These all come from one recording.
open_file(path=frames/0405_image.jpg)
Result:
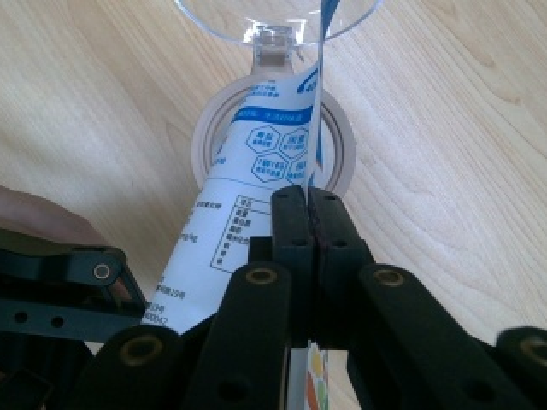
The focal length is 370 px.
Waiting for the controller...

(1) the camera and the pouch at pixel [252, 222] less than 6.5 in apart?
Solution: yes
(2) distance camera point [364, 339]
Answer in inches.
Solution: 2.8 in
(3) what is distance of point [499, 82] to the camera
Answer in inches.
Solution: 10.9 in
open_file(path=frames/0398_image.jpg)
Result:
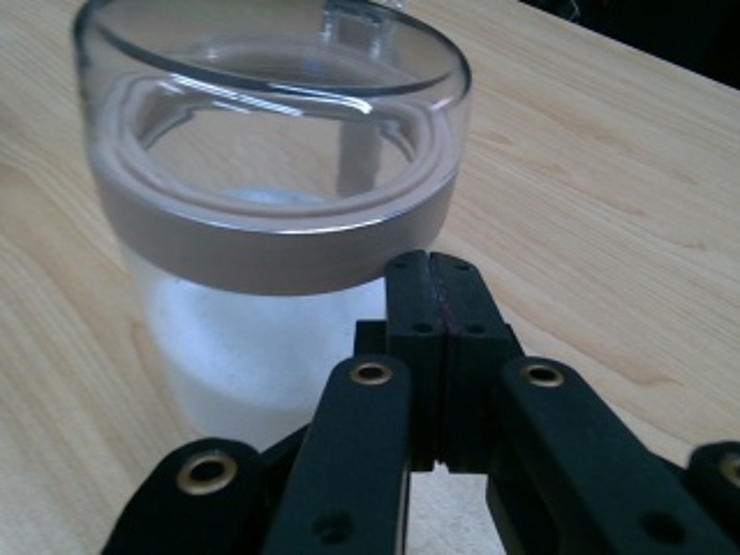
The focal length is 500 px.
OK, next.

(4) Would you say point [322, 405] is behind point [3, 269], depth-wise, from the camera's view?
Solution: no
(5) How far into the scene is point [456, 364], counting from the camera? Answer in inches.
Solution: 3.1 in
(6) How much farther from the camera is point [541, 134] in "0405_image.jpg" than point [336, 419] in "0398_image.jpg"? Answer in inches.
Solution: 8.5 in
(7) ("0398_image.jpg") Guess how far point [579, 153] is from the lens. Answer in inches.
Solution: 11.6 in
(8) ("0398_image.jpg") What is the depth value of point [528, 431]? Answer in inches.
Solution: 2.5 in
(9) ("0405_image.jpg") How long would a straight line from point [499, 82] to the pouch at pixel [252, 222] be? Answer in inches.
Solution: 9.9 in
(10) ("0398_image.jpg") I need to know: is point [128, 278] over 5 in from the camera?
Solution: yes
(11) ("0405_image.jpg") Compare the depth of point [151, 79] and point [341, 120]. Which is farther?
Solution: point [151, 79]
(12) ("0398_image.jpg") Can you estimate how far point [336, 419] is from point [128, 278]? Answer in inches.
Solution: 6.1 in
